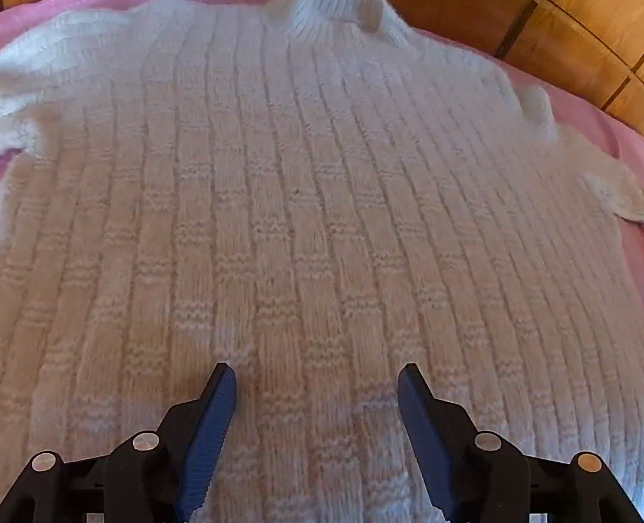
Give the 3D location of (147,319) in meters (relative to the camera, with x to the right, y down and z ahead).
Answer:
(-0.062, 0.020, 0.118)

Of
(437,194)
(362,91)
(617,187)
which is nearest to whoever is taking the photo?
(437,194)

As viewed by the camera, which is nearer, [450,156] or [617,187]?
[450,156]

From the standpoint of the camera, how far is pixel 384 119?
0.204m

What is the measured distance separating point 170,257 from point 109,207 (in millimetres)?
39

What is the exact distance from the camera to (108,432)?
9.2 cm

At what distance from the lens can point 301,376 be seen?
11.6cm

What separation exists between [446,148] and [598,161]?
0.913 feet

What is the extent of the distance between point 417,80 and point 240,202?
0.596 feet

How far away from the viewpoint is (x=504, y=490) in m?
0.055

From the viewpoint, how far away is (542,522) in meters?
0.099

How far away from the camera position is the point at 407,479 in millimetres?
102

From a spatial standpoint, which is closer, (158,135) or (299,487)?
(299,487)

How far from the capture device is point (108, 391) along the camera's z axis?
0.099 m

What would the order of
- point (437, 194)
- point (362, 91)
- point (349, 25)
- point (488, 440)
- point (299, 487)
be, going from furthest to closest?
point (349, 25) > point (362, 91) > point (437, 194) > point (299, 487) > point (488, 440)

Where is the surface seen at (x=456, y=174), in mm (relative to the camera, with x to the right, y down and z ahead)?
(78, -51, 197)

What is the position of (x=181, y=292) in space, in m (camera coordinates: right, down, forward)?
(-0.052, 0.011, 0.127)

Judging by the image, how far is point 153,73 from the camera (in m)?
0.179

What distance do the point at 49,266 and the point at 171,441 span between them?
9.5 cm

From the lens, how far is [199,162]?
155 mm

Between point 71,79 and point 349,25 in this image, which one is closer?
point 71,79

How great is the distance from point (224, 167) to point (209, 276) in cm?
5.4

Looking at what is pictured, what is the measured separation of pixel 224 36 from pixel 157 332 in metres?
0.206
